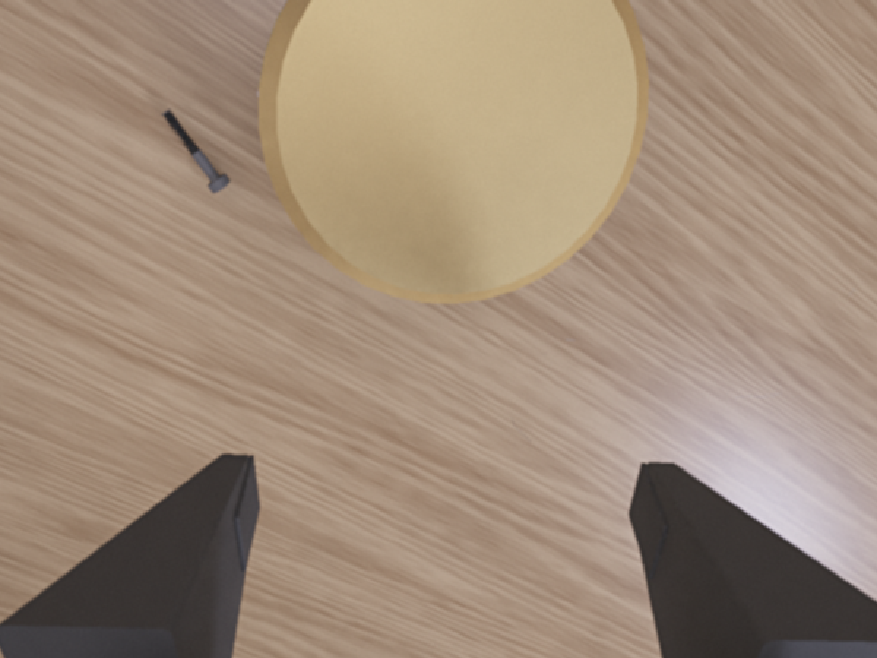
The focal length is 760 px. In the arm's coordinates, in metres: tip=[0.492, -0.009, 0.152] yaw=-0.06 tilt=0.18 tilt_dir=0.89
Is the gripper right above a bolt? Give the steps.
Bolt: pixel (198, 155)
Where the gripper would land: (412, 350)
Offset right in the image ≈ -0.056 m
Offset up in the image ≈ 0.058 m
Image right, in the arm's axes = (cos(yaw), sin(yaw)) = (cos(-0.06), sin(-0.06)) = (0.998, -0.060)
Image up, in the arm's axes = (-sin(yaw), cos(yaw)) = (0.060, 0.998)
Move = offset right × image right + offset up × image up = -0.056 × (0.998, -0.060) + 0.058 × (0.060, 0.998) = (-0.052, 0.061) m
Target = tip + move = (0.492, -0.009) + (-0.052, 0.061) = (0.440, 0.052) m
Length of the move = √((-0.052)² + 0.061²) = 0.080 m
Lined up (within 0.02 m)? 0.080 ≥ 0.02, so no
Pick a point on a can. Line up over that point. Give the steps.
Can: pixel (452, 135)
Where the gripper would land: (412, 350)
Offset right in the image ≈ 0.003 m
Offset up in the image ≈ 0.068 m
Image right, in the arm's axes = (cos(yaw), sin(yaw)) = (cos(-0.06), sin(-0.06)) = (0.998, -0.060)
Image up, in the arm's axes = (-sin(yaw), cos(yaw)) = (0.060, 0.998)
Move = offset right × image right + offset up × image up = 0.003 × (0.998, -0.060) + 0.068 × (0.060, 0.998) = (0.007, 0.068) m
Target = tip + move = (0.492, -0.009) + (0.007, 0.068) = (0.499, 0.059) m
Length of the move = √(0.007² + 0.068²) = 0.068 m
Lined up before moving (within 0.02 m)? 0.068 ≥ 0.02, so no
